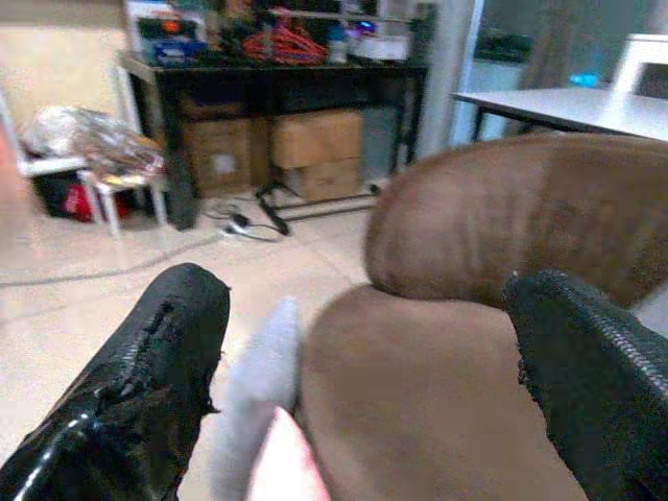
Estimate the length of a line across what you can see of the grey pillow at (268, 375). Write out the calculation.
Real size ≈ 31.9 cm
Opposite edges: (213, 478), (298, 321)
Size in the image = √((298 - 213)² + (478 - 321)²) = 179 px
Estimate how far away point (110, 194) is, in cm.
172.5
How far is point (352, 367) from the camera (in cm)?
70.2
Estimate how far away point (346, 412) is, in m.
0.633
